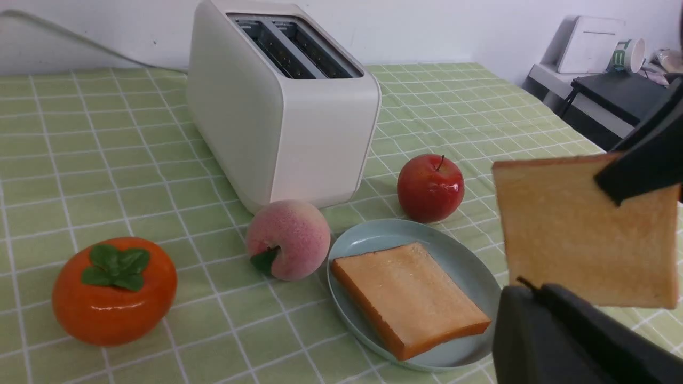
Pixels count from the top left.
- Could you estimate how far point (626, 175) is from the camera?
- 11.7 inches
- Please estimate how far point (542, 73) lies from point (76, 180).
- 43.7 inches
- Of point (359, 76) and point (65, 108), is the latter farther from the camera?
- Yes
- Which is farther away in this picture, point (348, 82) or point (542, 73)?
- Point (542, 73)
